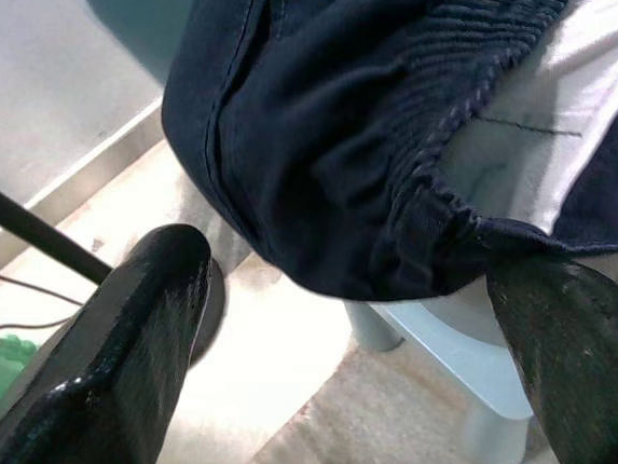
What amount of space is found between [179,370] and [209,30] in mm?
124

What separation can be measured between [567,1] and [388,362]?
0.651 metres

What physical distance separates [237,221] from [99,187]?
3.457ft

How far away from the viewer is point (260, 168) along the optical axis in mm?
130

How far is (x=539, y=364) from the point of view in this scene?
0.079 m

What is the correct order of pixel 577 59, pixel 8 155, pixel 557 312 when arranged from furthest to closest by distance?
pixel 8 155 → pixel 577 59 → pixel 557 312

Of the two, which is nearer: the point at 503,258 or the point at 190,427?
the point at 503,258

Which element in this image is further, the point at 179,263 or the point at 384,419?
the point at 384,419

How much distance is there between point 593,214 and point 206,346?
2.502 feet

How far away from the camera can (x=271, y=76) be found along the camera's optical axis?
0.422ft

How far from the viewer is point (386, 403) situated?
2.174 ft

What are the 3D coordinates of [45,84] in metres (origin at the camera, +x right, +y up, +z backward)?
(-0.548, 0.307, -0.916)

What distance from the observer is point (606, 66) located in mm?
101

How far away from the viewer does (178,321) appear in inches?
3.19

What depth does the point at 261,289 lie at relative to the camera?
0.830 m

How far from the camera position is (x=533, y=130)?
10.7cm

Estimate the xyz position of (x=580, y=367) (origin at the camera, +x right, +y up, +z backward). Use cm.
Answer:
(4.2, -2.1, -6.6)

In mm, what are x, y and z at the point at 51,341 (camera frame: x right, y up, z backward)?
(-37, -16, -64)

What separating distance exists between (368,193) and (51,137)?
106.2 cm

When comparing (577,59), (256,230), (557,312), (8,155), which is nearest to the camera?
(557,312)

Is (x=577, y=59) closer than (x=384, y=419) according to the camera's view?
Yes

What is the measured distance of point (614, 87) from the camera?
0.101 meters

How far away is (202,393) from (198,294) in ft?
2.400
